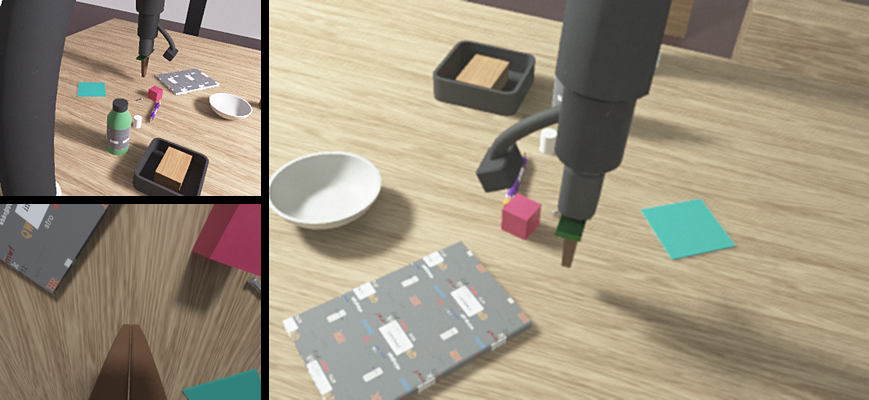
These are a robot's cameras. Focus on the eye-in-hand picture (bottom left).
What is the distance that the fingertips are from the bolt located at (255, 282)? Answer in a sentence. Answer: The bolt located at (255, 282) is located 97 millimeters from the end effector's fingertips.
